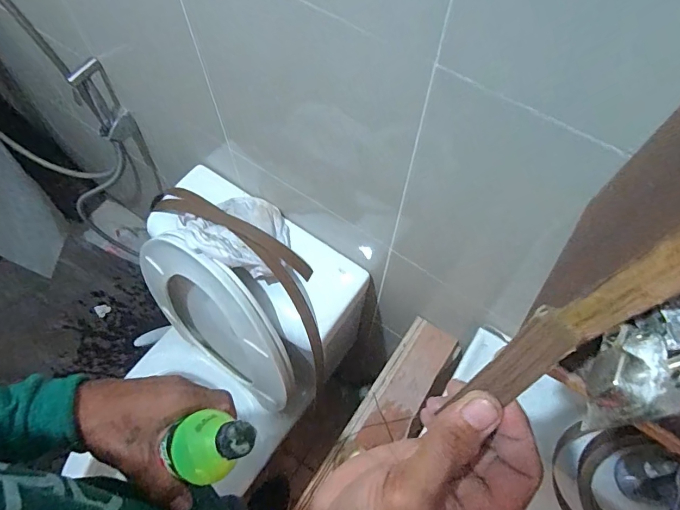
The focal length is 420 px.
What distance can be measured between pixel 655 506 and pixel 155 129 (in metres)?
1.05

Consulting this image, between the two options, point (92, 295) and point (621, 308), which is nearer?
point (621, 308)

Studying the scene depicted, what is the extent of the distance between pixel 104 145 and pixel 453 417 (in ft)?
4.74

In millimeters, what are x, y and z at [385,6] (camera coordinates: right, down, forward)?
(59, -321, 538)

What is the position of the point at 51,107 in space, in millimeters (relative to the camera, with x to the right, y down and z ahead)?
(-818, -418, 1208)

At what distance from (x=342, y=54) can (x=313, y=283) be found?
349 mm

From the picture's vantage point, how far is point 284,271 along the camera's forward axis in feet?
2.13

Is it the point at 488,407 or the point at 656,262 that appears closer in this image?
the point at 656,262

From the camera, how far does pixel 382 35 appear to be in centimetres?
58.7

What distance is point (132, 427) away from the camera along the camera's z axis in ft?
1.27

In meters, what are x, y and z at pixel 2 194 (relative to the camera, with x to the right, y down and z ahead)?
(-0.838, -0.151, 1.064)

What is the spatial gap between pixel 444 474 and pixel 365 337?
62.5cm

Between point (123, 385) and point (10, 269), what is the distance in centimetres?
76.7

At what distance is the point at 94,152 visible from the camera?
1.36m

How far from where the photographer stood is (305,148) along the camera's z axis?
0.74 meters

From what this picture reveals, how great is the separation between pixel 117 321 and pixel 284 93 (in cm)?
84.3

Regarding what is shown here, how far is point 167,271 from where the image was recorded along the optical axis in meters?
0.67

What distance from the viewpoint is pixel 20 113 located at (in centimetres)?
125.1

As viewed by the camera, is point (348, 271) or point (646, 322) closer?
point (646, 322)

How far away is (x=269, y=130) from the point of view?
2.380 ft

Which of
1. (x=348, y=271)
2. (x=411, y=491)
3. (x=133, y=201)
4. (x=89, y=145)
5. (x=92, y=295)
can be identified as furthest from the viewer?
(x=133, y=201)

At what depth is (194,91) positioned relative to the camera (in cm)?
91.0

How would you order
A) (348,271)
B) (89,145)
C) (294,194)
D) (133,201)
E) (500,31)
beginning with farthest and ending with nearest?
(133,201), (89,145), (294,194), (348,271), (500,31)
